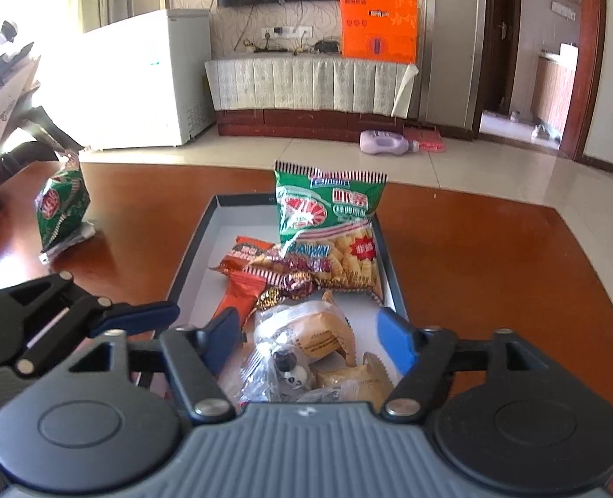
Query: Camera-to-surface at (454, 132) range?
A) 1.96 m
B) 1.27 m
C) 3.02 m
D) 4.66 m
Result: A
Query: Let me know the depth of the surface at (160, 114).
A) 8.14 m
B) 3.74 m
C) 0.79 m
D) 1.72 m
Result: D
Query: quick q: the surface at (310, 12) under 1 m from the cam?
A) No
B) Yes
Result: A
